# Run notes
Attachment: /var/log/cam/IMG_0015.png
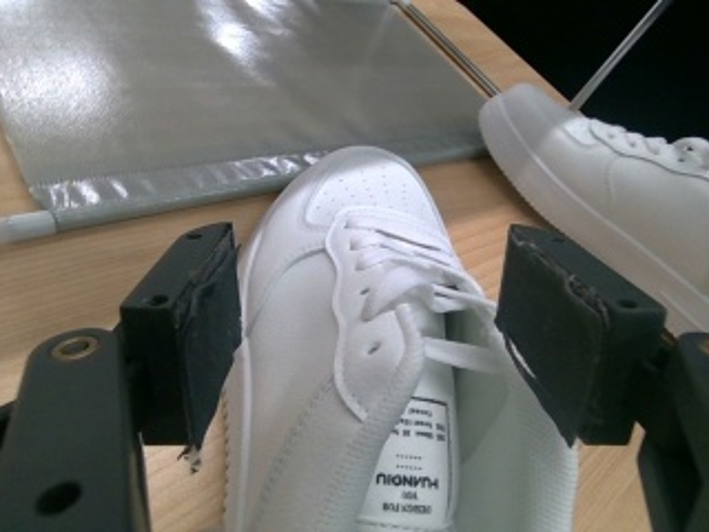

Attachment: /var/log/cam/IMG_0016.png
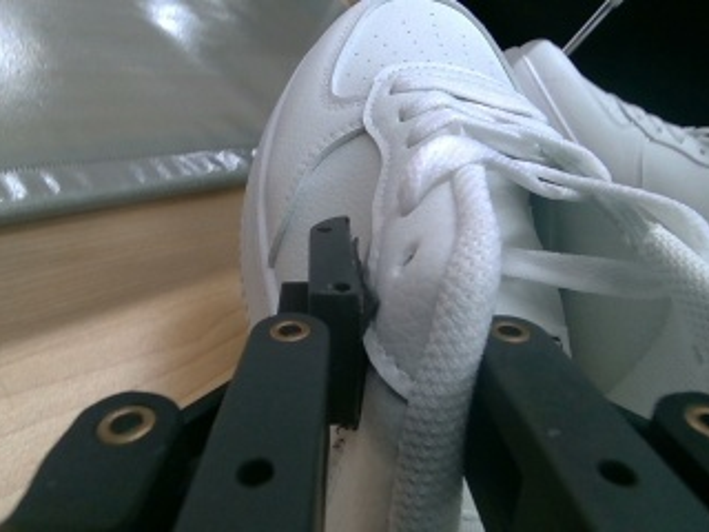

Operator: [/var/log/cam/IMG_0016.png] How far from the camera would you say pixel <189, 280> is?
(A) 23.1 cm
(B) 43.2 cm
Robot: A
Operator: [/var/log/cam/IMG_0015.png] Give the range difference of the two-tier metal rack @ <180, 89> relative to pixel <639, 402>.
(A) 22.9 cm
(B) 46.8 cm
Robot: A
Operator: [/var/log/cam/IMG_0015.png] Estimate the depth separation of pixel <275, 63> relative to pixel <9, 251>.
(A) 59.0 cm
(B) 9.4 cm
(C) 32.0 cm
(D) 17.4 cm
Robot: D
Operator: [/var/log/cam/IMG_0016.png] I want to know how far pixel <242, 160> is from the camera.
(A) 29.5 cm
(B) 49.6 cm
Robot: A
